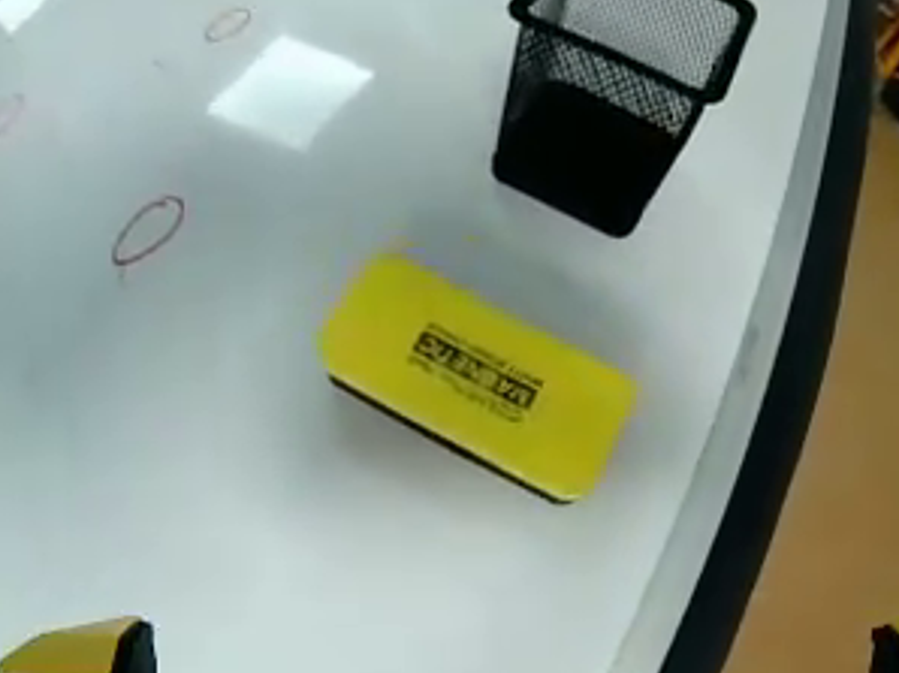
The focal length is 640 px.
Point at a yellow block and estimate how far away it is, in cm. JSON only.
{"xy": [502, 390], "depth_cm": 22.1}
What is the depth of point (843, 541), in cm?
106.5
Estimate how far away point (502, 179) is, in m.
0.283
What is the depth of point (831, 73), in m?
0.356
